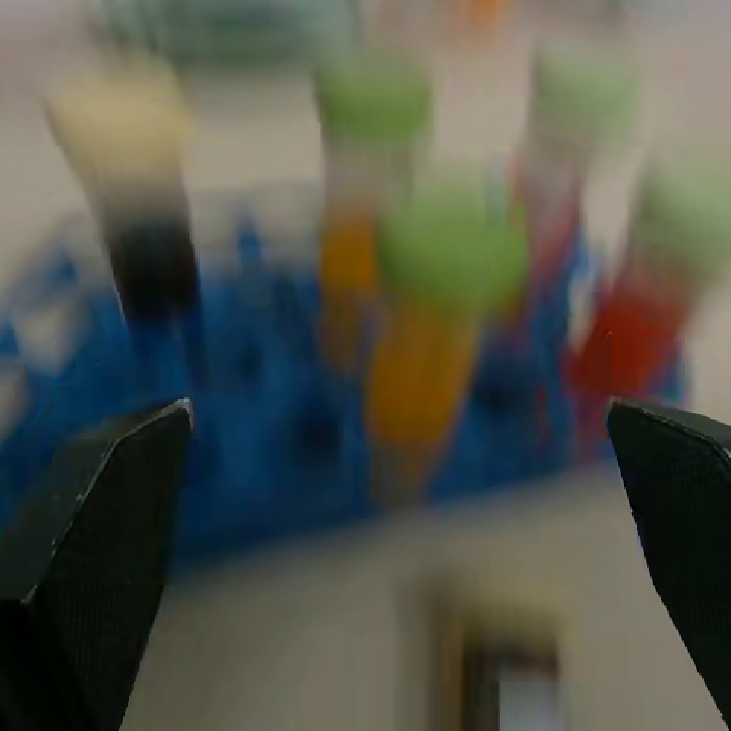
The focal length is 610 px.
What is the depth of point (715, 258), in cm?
14.6
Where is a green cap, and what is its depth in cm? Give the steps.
Position in the image: (372, 92)
Edge pixels: (317, 96), (431, 96)
Size in pixels = 431 - 317 = 114 px
Physical size ≈ 3.2 cm
Distance = focal length × physical size / size in pixels = 610 × 3.2 / 114 = 17.1 cm
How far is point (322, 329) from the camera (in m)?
0.205
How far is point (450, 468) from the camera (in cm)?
20.4
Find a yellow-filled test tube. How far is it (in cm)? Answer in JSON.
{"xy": [451, 252], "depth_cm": 12.5}
